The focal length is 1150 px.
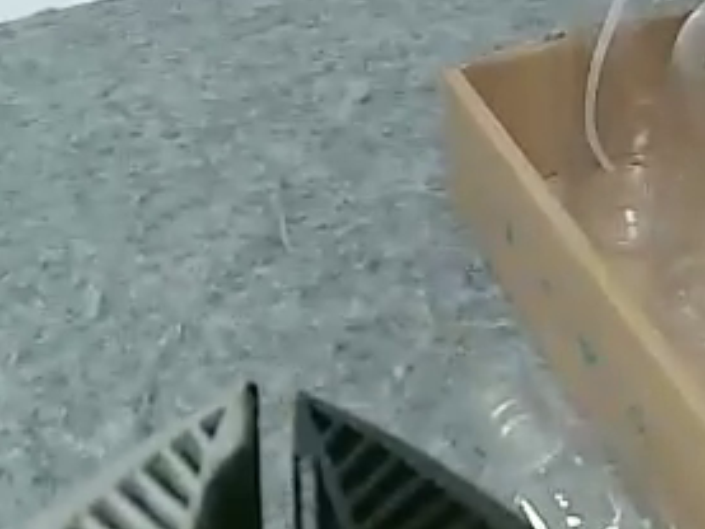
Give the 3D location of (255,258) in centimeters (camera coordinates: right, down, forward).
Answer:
(-3.5, -0.2, 41.5)

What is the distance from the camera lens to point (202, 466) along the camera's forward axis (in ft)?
0.371

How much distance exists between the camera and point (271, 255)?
415 millimetres

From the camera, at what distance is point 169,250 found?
1.386 ft

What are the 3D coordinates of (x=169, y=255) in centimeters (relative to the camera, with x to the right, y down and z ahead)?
(-6.7, -0.3, 42.0)

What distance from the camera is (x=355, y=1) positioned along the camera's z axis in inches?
21.15

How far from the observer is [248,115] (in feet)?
1.577

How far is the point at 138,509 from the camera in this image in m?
0.106

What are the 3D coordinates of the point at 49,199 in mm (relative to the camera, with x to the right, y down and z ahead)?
(-118, -25, 450)

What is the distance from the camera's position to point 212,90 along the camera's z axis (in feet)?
1.622

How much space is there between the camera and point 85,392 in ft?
1.238

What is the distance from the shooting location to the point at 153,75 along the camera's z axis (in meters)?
0.507
